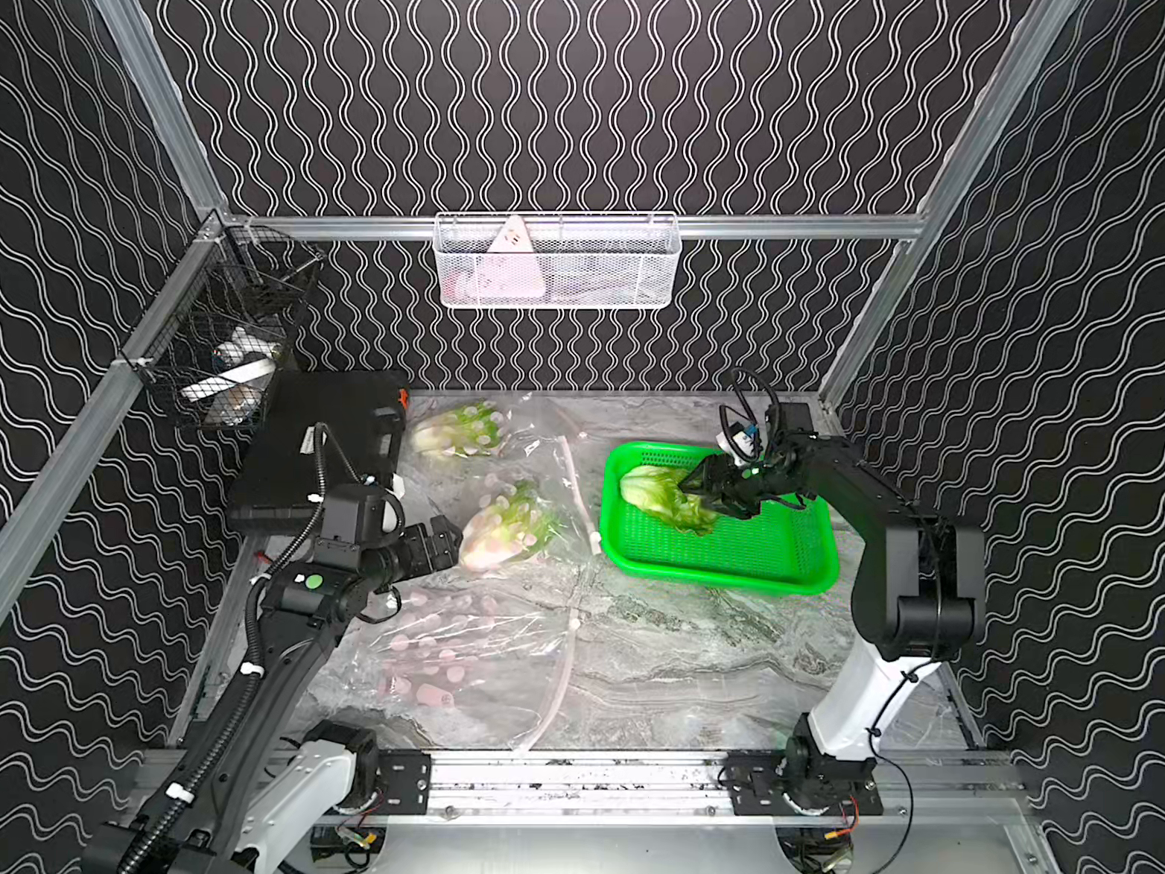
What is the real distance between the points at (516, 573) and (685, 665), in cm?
31.0
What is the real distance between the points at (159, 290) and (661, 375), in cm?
93.4
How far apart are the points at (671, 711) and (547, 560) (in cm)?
28.8
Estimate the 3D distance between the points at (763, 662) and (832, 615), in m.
0.151
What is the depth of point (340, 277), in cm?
105.5
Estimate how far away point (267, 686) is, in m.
0.467
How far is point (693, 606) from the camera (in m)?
0.928
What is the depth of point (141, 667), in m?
0.778
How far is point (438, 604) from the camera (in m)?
0.856
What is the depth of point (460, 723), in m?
0.814
